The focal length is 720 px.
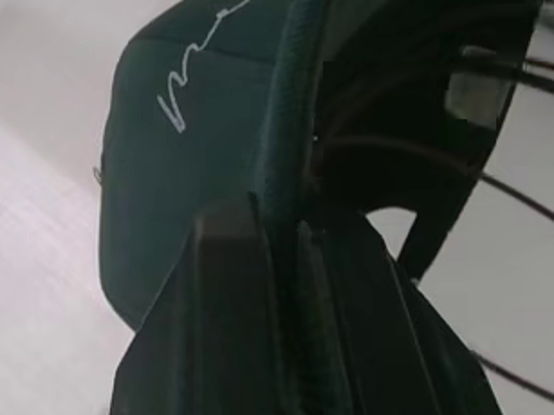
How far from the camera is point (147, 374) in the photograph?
70 mm

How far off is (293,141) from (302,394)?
0.03m

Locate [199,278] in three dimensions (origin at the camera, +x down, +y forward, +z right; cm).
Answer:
(0.7, 7.4, -0.8)

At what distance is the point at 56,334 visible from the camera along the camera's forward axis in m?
0.61

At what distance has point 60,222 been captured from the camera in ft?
2.11

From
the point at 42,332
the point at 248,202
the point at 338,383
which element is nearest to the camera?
the point at 338,383

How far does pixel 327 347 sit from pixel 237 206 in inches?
0.92

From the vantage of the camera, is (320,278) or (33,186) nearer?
(320,278)

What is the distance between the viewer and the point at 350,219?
0.09 metres

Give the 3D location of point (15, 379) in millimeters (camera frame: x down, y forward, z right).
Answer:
(146, 593, -221)

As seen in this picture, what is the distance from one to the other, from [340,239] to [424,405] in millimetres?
23

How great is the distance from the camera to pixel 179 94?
5.93 inches

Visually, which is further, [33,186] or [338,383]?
[33,186]

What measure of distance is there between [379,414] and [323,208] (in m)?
0.03

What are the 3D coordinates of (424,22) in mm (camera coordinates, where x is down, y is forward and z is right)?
(-39, 152, 31)

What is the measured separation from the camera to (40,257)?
63.0 cm

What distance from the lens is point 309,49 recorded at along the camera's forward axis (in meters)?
0.09

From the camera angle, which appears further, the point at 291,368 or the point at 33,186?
the point at 33,186

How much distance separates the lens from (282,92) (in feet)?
0.31

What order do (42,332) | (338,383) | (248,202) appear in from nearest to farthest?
(338,383) < (248,202) < (42,332)

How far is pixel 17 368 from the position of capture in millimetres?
596

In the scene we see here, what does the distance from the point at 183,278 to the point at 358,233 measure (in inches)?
0.86

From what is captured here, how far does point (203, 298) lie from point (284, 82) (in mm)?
34
